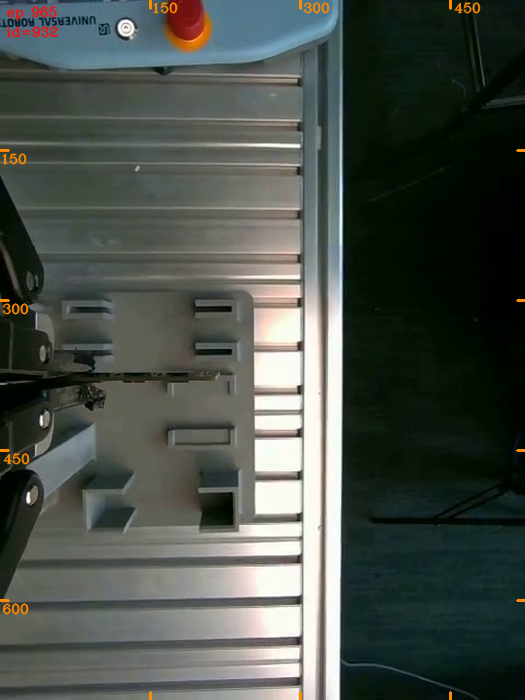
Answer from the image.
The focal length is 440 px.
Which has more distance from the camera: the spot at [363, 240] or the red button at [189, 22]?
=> The spot at [363, 240]
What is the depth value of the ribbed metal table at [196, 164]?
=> 15 inches
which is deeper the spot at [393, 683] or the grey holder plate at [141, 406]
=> The spot at [393, 683]
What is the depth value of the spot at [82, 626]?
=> 16 inches
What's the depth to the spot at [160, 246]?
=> 15 inches
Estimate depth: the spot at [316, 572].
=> 16 inches
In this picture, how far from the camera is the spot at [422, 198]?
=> 49 inches
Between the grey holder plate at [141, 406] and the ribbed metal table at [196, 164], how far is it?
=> 9 inches
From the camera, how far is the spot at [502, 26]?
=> 49 inches
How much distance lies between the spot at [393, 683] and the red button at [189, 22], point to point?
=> 66 inches
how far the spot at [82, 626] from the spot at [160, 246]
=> 14 inches
